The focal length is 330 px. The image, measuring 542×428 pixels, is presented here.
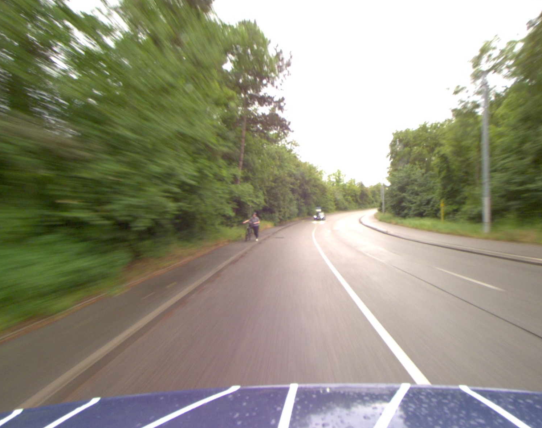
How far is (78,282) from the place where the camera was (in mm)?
5954

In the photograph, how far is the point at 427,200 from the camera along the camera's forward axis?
35.9 m

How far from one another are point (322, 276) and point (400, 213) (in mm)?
37667

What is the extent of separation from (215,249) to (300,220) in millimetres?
35995

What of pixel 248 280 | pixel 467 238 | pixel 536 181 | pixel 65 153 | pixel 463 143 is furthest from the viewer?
pixel 463 143

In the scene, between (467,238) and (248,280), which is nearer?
(248,280)

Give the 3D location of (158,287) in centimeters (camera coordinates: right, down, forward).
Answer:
(-247, 164, 757)

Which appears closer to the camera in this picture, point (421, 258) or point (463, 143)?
point (421, 258)

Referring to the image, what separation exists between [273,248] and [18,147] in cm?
1209

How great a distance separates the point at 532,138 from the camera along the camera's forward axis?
1647 centimetres

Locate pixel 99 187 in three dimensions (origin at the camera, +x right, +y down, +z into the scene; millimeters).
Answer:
(-3230, -493, 6565)

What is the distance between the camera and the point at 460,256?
12.1 m

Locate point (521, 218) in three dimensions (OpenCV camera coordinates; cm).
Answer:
(1362, 24, 1688)

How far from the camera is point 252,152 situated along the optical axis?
26550 millimetres

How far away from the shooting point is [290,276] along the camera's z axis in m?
8.93

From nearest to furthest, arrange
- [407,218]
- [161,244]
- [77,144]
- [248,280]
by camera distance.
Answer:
[77,144] → [248,280] → [161,244] → [407,218]

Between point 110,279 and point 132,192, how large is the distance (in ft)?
6.13

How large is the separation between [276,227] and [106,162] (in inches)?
1049

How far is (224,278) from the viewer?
902cm

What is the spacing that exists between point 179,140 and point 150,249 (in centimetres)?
463

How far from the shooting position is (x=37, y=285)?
4755 mm

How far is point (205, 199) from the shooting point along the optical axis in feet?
42.2
